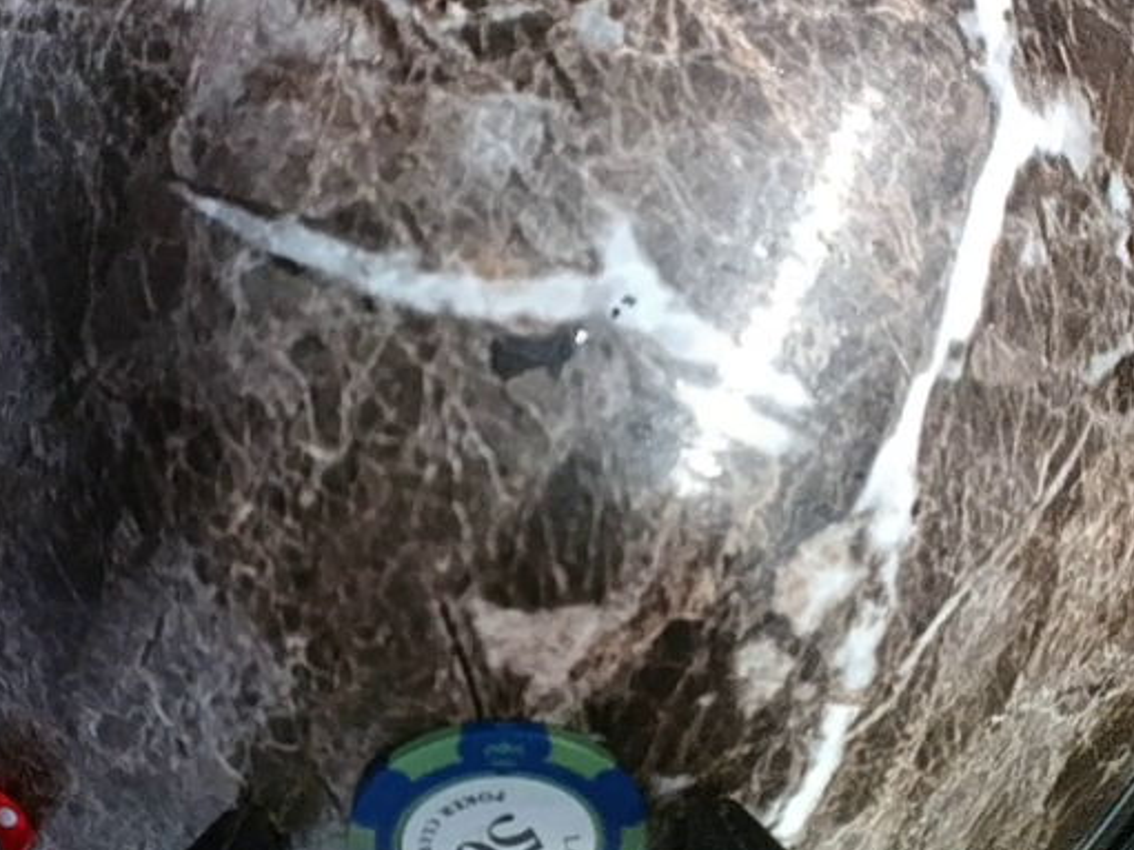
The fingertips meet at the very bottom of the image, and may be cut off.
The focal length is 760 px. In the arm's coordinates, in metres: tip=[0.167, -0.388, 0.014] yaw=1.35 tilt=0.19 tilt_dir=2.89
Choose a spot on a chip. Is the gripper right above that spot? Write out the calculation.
Chip: pixel (498, 828)
Spot straight below the gripper: (481, 846)
Error right in the picture ~ 0.002 m
Error up in the picture ~ 0.005 m
Picture right, in the arm's axes = (cos(yaw), sin(yaw)) = (cos(1.35), sin(1.35)) = (0.219, 0.976)
Picture up, in the arm's axes = (-sin(yaw), cos(yaw)) = (-0.976, 0.219)
Move = error right * picture right + error up * picture up = 0.002 * (0.219, 0.976) + 0.005 * (-0.976, 0.219) = (-0.004, 0.003) m
New position = tip + move = (0.167, -0.388) + (-0.004, 0.003) = (0.163, -0.385) m
Distance to move = sqrt((-0.004)**2 + 0.003**2) = 0.005 m
Lined up (within 0.02 m)? 0.005 < 0.02, so yes
